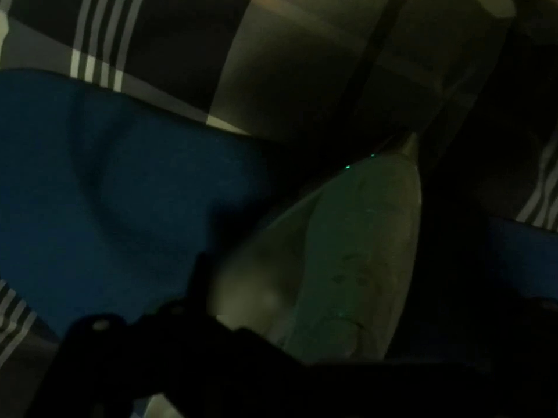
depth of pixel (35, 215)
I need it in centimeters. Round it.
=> 28
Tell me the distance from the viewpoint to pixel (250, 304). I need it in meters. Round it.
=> 0.22
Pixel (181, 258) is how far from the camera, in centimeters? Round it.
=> 28
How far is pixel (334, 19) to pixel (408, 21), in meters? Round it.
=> 0.05
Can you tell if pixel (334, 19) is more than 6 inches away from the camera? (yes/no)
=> Yes
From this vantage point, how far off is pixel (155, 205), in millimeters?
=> 270
